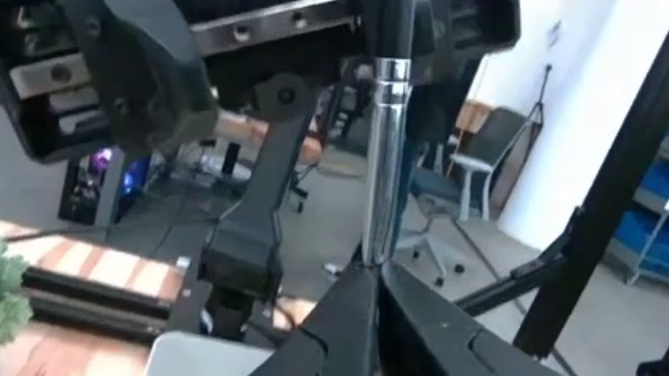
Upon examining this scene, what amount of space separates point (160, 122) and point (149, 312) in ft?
1.68

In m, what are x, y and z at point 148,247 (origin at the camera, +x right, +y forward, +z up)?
(-0.799, 2.208, -0.254)

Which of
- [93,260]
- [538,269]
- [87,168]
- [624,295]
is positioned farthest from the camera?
[624,295]

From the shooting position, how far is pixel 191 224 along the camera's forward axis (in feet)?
8.38

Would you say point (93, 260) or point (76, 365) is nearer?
point (76, 365)

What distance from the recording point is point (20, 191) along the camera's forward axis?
103.23 inches

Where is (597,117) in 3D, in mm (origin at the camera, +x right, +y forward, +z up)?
(1968, 3877, 526)

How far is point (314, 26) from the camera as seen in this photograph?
0.18m

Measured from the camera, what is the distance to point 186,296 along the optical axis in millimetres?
649

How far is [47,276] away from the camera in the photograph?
0.61 m

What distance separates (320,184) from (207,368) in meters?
3.91

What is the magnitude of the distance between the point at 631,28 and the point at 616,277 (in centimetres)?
222.9

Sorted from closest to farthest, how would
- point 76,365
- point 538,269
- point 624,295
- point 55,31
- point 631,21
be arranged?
point 55,31
point 76,365
point 538,269
point 631,21
point 624,295

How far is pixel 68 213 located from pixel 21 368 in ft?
7.18

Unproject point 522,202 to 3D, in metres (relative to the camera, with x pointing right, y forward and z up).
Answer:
(1.530, 4.220, -0.118)

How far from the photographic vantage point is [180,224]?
251.3cm

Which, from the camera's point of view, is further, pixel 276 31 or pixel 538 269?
pixel 538 269

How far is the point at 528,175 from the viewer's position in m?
4.18

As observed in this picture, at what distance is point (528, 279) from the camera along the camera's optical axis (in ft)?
1.92

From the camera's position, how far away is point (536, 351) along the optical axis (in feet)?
2.02

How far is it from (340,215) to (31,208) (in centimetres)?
203.4

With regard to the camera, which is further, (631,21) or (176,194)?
(631,21)

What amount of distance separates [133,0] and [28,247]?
648 mm
